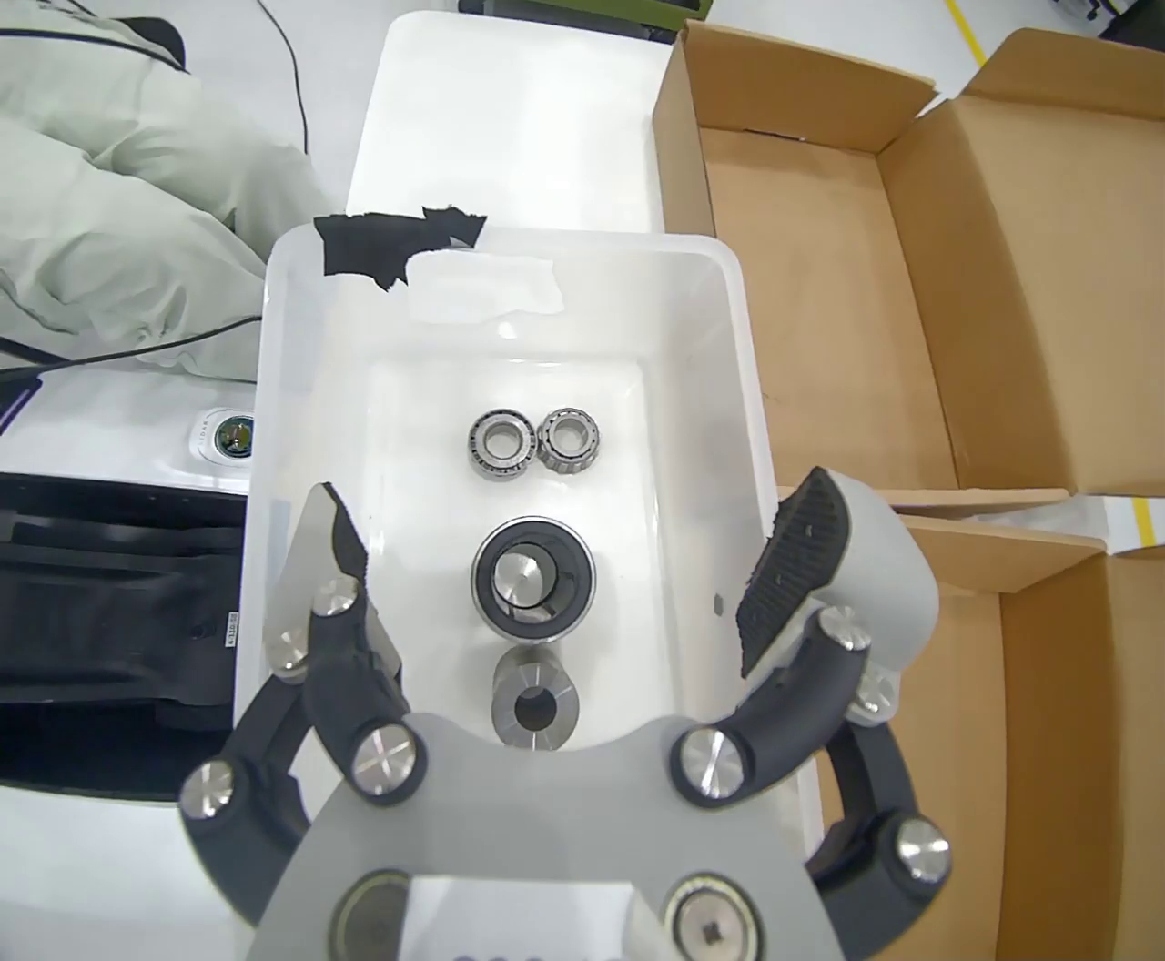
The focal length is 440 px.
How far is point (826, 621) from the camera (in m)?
0.07
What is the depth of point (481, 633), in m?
0.23
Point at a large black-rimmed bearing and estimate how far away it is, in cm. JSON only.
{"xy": [531, 579], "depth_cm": 24.2}
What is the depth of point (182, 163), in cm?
40.1
